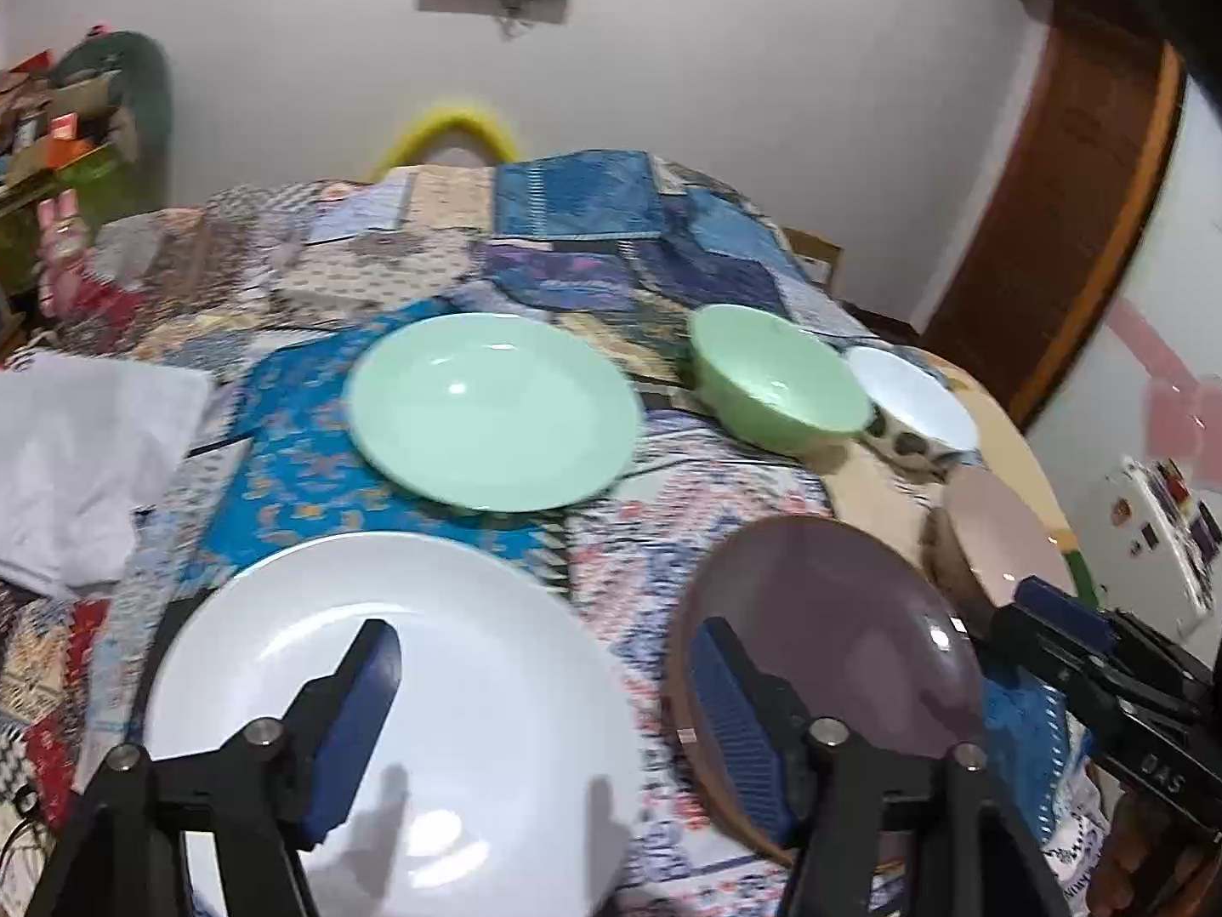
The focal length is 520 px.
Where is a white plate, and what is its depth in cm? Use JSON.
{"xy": [483, 840], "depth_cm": 16.6}
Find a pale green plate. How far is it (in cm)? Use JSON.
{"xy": [478, 410], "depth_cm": 32.6}
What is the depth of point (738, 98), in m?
1.211
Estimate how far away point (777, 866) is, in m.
0.153
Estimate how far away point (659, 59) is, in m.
1.110
